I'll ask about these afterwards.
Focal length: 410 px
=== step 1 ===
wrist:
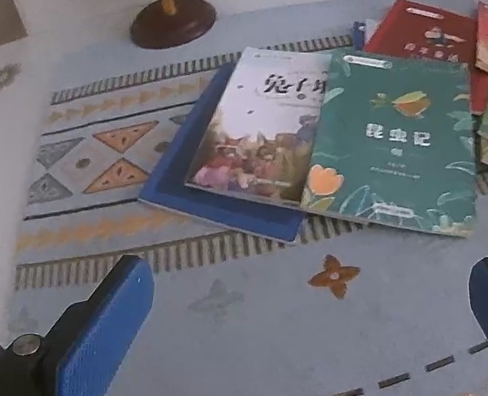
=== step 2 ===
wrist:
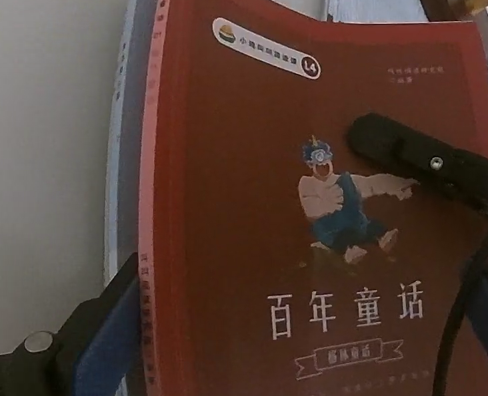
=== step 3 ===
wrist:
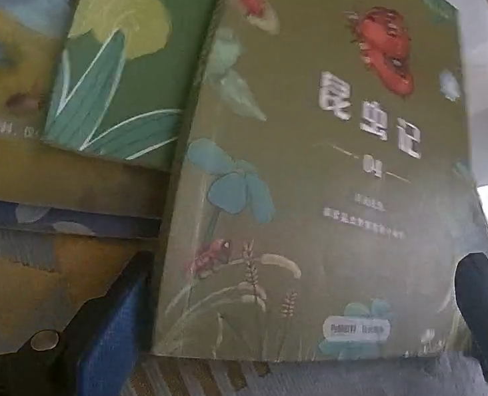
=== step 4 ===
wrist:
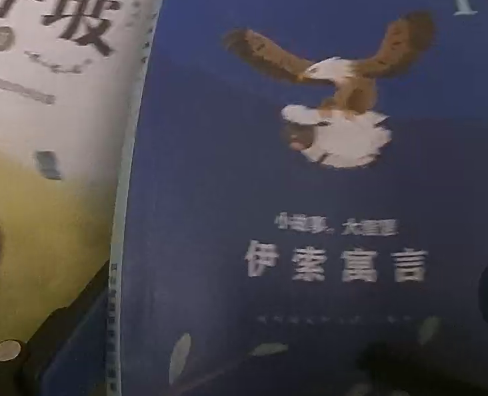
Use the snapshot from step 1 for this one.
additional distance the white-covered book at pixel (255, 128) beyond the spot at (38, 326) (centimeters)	9.0
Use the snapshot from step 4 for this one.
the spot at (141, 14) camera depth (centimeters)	14.1
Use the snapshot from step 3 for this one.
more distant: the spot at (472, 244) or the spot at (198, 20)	spot at (472, 244)
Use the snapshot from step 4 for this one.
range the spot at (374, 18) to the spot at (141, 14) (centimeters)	10.8
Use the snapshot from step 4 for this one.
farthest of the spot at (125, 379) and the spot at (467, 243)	spot at (467, 243)
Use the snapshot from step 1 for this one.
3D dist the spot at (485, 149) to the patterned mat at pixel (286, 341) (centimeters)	27.7
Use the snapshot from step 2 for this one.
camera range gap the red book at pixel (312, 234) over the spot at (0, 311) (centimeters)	3.7
